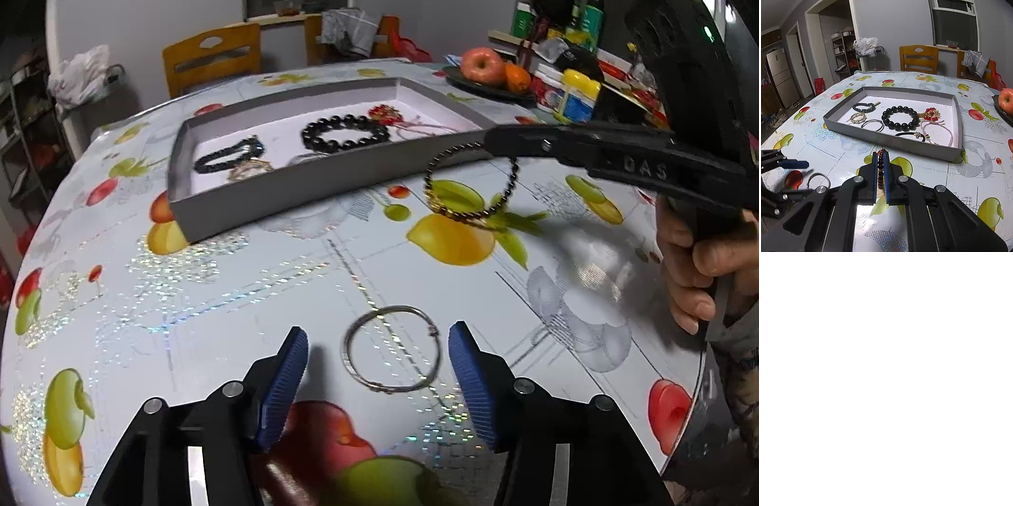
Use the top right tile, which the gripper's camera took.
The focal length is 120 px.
In camera coordinates, the grey tray at (892,141) has a depth of 19.9 cm.
The estimated distance from the spot at pixel (809,116) to the grey tray at (892,141) is 32.3 cm.
From the camera, the spot at pixel (902,31) is more distant than the spot at pixel (961,164) by 82.7 cm.
The estimated depth of the spot at pixel (847,142) from the camera is 24.0 cm.
From the lens, the spot at pixel (809,116) is about 35.0 cm away.
Between the spot at pixel (835,48) and the spot at pixel (841,114), the one that lies farther from the camera is the spot at pixel (835,48).
Along the camera's viewing axis, the spot at pixel (901,105) is 32.8 cm out.
